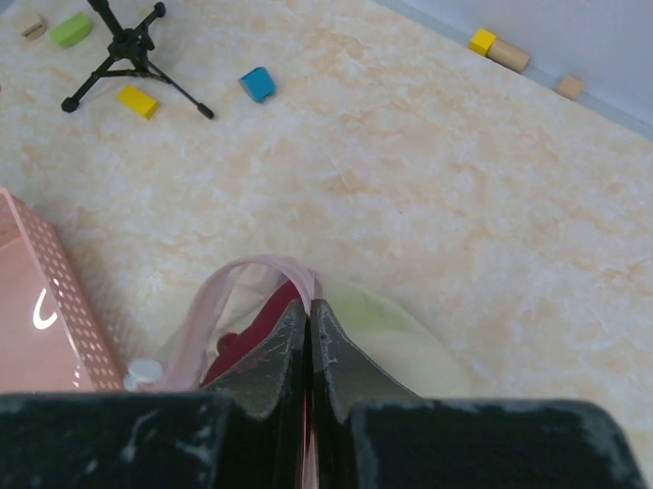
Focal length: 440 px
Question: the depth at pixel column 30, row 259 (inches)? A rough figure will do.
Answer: Its depth is about 20 inches.

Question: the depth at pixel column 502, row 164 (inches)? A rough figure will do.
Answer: Looks like 21 inches.

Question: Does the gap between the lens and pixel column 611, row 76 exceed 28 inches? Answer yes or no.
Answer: No

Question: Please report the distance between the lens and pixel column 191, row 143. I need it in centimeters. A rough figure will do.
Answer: Roughly 55 centimeters from the viewpoint.

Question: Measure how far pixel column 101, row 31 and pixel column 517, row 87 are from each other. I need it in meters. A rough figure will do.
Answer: It's about 0.56 meters.

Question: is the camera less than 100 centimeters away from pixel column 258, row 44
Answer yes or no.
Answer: Yes

